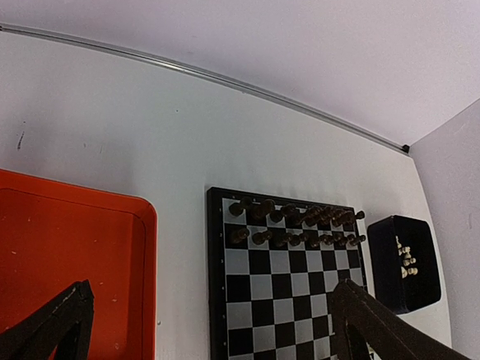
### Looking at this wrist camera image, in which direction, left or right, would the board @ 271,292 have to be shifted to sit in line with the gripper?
left

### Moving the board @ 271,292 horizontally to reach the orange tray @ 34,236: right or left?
left

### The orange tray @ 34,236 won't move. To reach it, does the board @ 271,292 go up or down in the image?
up

